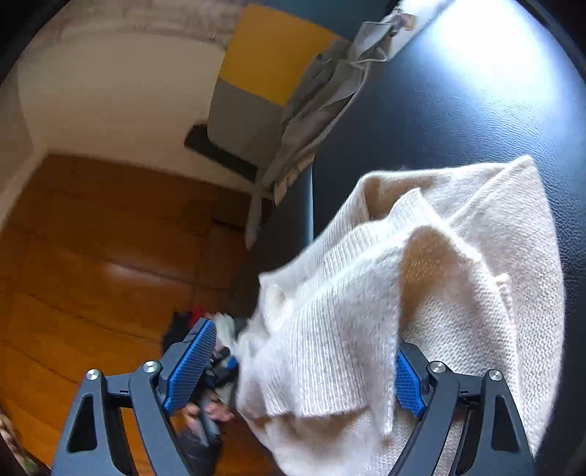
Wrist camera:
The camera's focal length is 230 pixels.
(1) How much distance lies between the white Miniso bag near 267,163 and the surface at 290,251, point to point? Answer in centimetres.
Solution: Not visible.
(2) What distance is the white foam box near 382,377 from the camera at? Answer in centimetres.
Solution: Can't see any white foam box.
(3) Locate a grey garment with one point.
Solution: 322,95
